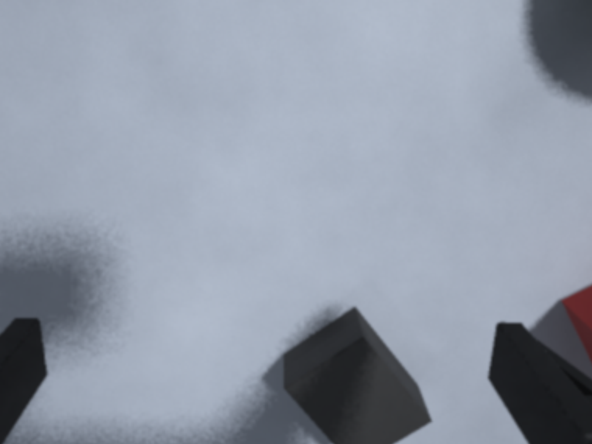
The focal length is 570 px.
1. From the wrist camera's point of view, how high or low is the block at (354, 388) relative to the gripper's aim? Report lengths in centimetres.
5.2 cm down
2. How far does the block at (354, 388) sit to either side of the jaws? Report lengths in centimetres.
3.1 cm to the right
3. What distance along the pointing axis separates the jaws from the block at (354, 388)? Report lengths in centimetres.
Around 5.9 cm
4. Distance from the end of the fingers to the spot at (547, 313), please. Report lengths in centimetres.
Around 14.2 cm
